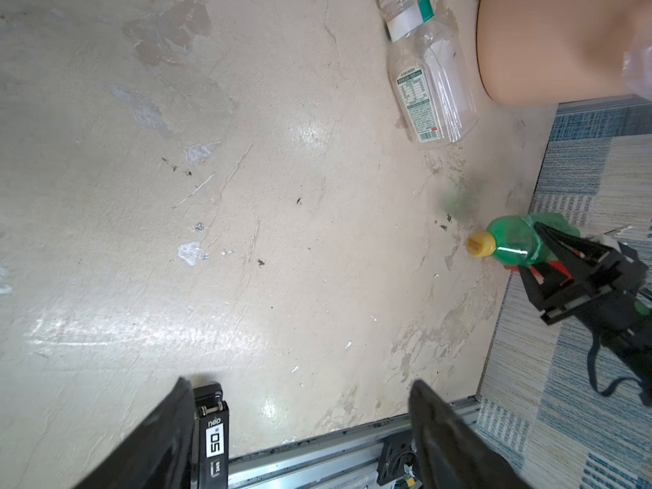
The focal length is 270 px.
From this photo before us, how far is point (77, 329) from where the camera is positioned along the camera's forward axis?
0.164m

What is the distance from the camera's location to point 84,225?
15.7cm

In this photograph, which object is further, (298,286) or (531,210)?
(531,210)

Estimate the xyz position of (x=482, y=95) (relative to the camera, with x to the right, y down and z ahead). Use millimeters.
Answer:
(244, -221, 450)

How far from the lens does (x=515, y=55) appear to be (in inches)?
14.99

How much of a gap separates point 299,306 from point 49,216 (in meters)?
0.206

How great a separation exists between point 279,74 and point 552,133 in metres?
0.827

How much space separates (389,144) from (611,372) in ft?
2.121

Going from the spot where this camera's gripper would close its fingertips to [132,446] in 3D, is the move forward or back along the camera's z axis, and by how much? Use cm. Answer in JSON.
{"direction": "back", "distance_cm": 3.3}

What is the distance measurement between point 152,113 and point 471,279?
56.7cm

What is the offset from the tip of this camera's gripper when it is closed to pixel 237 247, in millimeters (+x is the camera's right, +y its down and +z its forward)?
(-66, -46, 131)

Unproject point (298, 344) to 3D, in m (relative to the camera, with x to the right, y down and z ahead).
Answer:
(-0.031, 0.099, 0.292)

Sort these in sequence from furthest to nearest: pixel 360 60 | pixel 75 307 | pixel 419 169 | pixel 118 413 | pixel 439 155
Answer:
1. pixel 439 155
2. pixel 419 169
3. pixel 360 60
4. pixel 118 413
5. pixel 75 307

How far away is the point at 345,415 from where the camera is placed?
36.9 centimetres

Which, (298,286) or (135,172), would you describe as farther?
(298,286)

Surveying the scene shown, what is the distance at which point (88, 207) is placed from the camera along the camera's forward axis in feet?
0.512

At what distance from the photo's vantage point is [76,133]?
146 mm

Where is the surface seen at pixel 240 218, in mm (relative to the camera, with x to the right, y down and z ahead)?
(-73, -20, 223)

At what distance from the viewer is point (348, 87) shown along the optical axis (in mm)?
273

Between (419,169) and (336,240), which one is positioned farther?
(419,169)

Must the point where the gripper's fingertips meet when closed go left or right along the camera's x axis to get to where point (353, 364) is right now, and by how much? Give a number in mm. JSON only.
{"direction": "right", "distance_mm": 42}

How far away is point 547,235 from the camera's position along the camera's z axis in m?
0.365

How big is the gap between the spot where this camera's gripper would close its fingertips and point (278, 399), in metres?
0.223

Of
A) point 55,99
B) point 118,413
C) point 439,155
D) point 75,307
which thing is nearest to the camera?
point 55,99

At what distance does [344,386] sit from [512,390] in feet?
1.793

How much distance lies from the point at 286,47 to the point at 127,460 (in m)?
0.258

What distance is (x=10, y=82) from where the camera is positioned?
0.411ft
